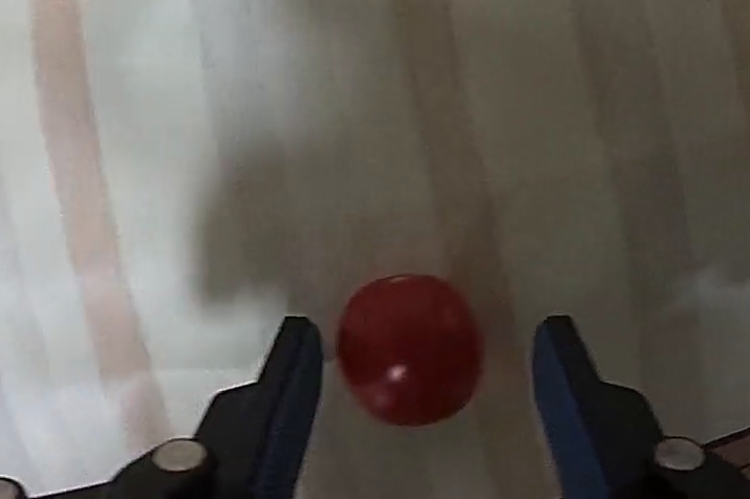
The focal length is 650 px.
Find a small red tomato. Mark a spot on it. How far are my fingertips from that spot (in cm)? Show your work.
Where the fingertips would meet: pixel (421, 331), depth ≈ 13.1 cm
Small red tomato: pixel (409, 347), depth ≈ 12.2 cm
Forward = object depth - fingertip depth = 12.2 - 13.1 = -0.9 cm
Right of the fingertips ≈ -0.2 cm
Down from the fingertips ≈ 0.1 cm
Total distance = √(forward² + right² + down²) = √((-0.9)² + (-0.2)² + 0.1²) = 0.9 cm
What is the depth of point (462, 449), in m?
0.140
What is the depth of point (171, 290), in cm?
13.4
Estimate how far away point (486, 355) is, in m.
0.140
